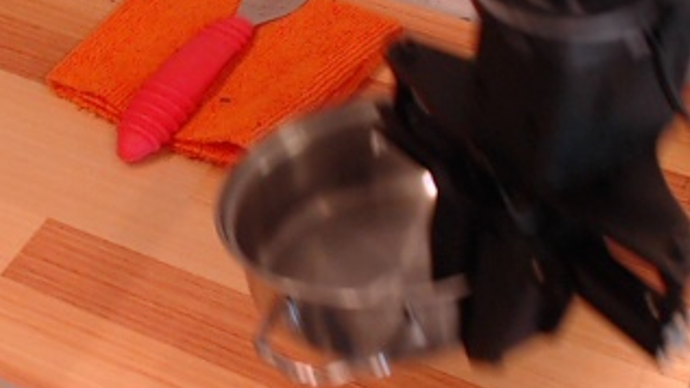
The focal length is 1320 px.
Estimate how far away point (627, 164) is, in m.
0.307
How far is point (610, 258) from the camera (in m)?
0.309
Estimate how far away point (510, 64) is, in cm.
29.4
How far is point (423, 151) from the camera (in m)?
0.347
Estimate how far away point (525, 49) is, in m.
0.288
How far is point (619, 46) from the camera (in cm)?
28.9
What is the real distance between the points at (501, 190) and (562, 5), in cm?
6.5
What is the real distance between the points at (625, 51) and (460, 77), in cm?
5.1
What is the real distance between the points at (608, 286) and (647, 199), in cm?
2.2
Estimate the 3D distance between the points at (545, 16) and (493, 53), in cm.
2.7
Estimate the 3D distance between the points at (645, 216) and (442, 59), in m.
0.070
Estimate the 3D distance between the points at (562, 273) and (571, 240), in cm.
0.8
